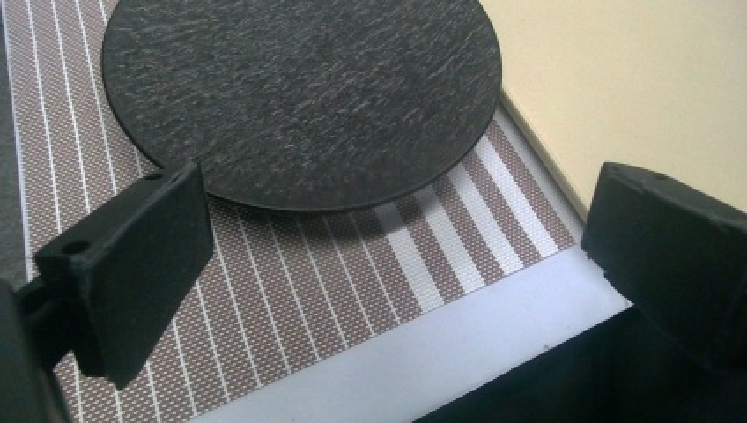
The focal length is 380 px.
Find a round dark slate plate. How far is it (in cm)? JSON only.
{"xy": [302, 97], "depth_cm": 19.7}
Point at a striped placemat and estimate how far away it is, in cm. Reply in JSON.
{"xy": [291, 300], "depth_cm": 16.3}
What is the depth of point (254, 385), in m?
0.148
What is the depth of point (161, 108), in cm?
17.9
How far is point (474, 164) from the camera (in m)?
0.205
